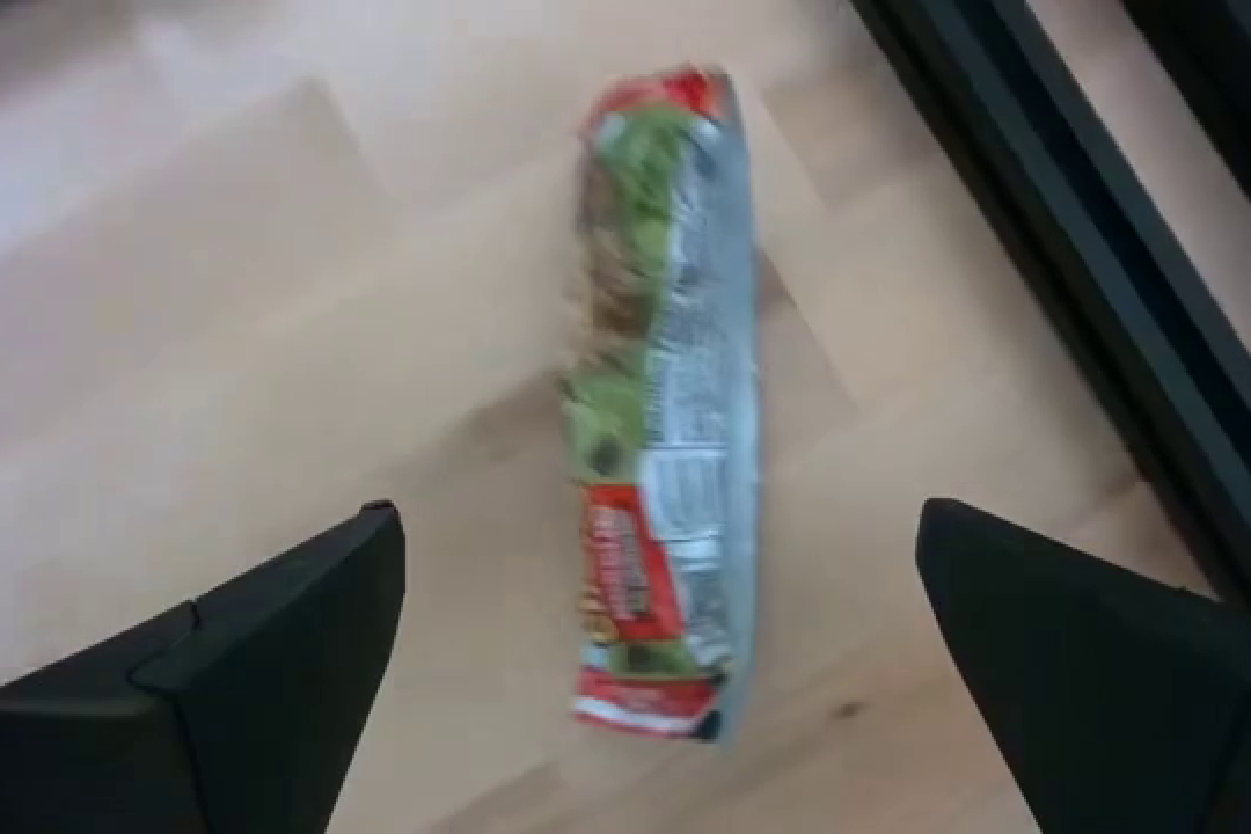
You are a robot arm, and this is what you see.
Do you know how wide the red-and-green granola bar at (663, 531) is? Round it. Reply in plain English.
Close to 4 centimetres.
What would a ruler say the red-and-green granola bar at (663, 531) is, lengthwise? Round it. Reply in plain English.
I make the red-and-green granola bar at (663, 531) about 13 centimetres.
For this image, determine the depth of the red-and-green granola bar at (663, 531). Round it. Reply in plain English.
I'd say 15 centimetres.
